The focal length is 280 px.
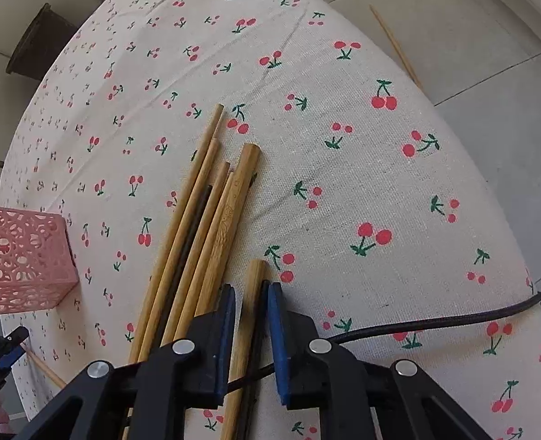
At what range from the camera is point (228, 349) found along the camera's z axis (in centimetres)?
8.3

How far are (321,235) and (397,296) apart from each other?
0.138ft

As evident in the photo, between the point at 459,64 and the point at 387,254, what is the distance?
428mm

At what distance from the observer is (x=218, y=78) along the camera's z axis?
0.495ft

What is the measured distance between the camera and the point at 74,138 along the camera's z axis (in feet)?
0.668

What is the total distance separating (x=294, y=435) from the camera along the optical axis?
10.9cm

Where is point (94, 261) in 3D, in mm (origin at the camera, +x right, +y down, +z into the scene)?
(-131, 30, 176)

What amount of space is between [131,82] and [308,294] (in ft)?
0.646

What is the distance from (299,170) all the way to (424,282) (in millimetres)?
73

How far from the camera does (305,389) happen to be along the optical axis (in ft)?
0.210

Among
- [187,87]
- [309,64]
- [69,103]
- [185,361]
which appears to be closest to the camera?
[185,361]

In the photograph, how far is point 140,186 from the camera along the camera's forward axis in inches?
6.44

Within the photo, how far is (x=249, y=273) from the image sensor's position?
0.126 metres

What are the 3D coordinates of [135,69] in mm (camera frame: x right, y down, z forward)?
(-106, -122, 180)

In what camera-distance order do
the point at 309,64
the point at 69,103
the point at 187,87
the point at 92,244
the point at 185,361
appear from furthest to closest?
1. the point at 69,103
2. the point at 92,244
3. the point at 187,87
4. the point at 309,64
5. the point at 185,361

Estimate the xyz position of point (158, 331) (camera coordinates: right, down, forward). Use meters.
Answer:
(-0.062, 0.063, 0.139)

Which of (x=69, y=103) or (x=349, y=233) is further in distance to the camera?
(x=69, y=103)

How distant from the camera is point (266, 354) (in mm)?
121

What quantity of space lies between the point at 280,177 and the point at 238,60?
81 mm

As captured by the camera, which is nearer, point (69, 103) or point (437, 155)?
point (437, 155)

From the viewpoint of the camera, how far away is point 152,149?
0.164 metres

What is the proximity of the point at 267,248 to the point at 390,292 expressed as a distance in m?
0.058
